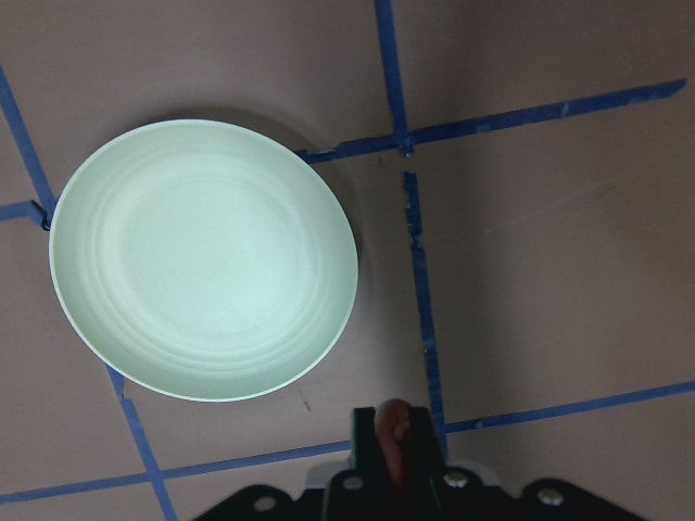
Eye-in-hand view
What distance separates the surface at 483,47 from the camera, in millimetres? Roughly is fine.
314 mm
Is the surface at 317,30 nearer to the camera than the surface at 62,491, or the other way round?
the surface at 317,30
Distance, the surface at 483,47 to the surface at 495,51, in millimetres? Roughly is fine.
8 mm
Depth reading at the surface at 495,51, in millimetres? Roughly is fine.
315 mm
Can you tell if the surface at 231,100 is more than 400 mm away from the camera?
no
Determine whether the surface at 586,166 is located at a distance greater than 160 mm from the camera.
yes
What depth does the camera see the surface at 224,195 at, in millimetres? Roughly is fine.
336 mm
